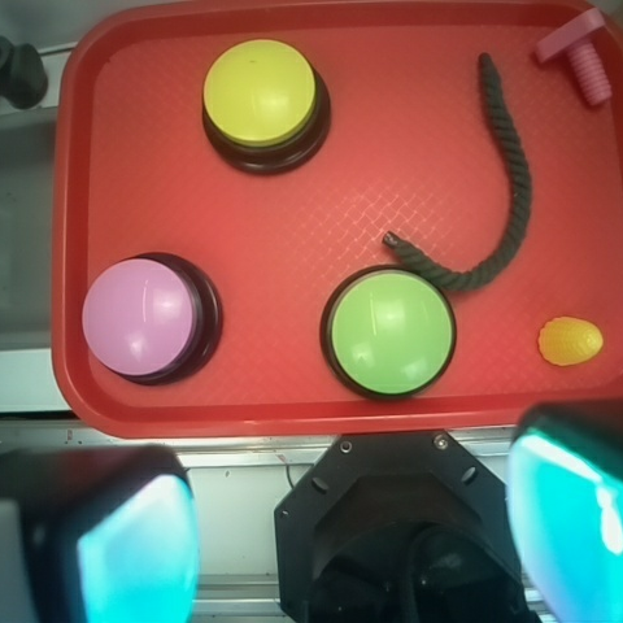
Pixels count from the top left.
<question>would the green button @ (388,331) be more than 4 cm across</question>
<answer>Yes</answer>
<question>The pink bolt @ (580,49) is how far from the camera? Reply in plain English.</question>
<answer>27.7 cm from the camera.</answer>
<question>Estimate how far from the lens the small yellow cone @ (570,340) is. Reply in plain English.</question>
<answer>That's 26.5 cm.</answer>
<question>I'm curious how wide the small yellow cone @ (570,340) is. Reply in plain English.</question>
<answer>Approximately 3.9 cm.</answer>
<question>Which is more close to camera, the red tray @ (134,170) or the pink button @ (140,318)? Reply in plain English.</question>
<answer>I'd say the pink button.</answer>
